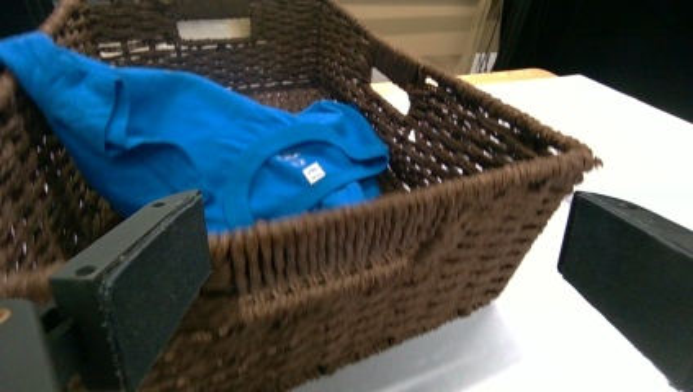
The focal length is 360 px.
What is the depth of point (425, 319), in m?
0.21
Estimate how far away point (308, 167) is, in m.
0.28
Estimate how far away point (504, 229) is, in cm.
18.1
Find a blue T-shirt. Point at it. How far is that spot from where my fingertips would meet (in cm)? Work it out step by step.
Where the fingertips would meet: at (378, 202), depth ≈ 11.2 cm
Blue T-shirt: at (187, 147), depth ≈ 24.5 cm
Ahead = object depth − fingertip depth = 24.5 − 11.2 = 13.3 cm
Right of the fingertips ≈ -12.1 cm
Down from the fingertips ≈ -3.6 cm
Total distance = √(ahead² + right² + down²) = √(13.3² + (-12.1)² + (-3.6)²) = 18.3 cm
